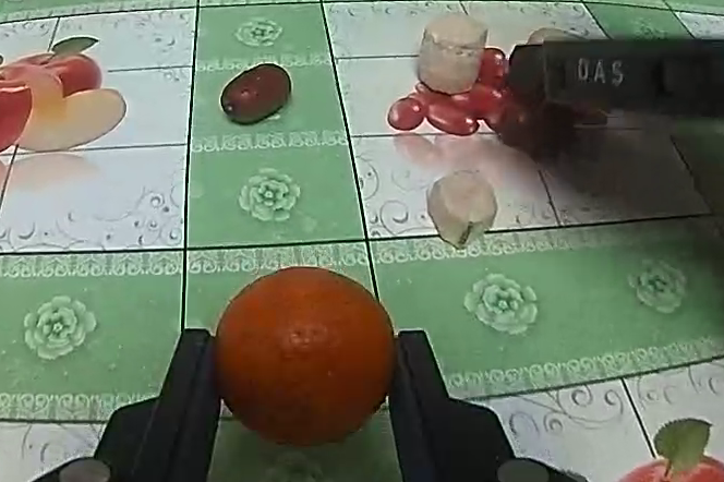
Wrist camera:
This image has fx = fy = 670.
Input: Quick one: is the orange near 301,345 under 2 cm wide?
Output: nope
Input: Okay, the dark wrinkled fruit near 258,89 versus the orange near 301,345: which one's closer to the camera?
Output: the orange
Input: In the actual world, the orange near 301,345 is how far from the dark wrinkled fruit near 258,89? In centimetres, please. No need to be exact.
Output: about 15 cm
